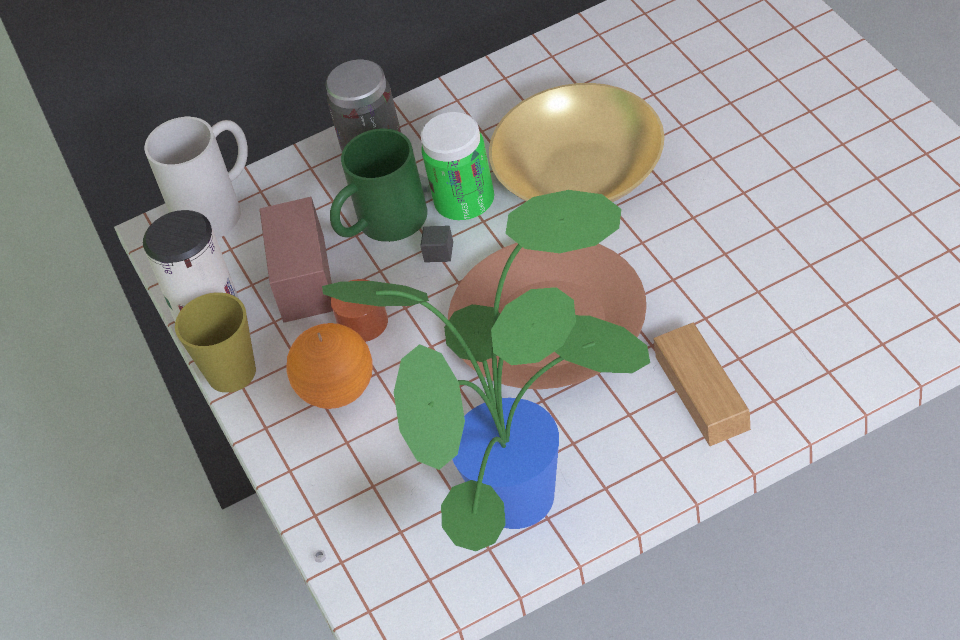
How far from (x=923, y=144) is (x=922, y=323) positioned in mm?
230

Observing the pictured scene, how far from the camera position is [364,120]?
1847 mm

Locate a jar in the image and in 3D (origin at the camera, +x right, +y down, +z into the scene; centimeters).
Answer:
(457, 166), at (-2.2, -14.8, 177.1)

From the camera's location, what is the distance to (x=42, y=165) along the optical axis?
307.5cm

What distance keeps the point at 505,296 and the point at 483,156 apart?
0.469 feet

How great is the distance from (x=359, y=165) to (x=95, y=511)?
968mm

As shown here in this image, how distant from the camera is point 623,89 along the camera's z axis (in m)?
1.86

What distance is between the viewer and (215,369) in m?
1.70

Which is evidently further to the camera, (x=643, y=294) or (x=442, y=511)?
(x=643, y=294)

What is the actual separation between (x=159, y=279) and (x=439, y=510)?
35.5 cm

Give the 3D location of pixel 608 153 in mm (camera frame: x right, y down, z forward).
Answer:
(130, -169, 1860)

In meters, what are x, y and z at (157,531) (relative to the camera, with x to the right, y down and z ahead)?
(-0.449, 0.294, 2.550)

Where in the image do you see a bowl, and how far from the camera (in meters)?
(577, 142), 1.876 meters

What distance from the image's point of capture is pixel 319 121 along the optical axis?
2172mm

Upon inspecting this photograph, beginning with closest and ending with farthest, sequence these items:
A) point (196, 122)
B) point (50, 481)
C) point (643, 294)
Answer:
point (643, 294) < point (196, 122) < point (50, 481)

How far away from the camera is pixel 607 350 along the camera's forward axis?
4.869 feet

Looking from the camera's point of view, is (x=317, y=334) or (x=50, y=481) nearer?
(x=317, y=334)

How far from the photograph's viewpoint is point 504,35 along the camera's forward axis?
2.22 m

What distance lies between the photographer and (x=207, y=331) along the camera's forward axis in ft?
5.69
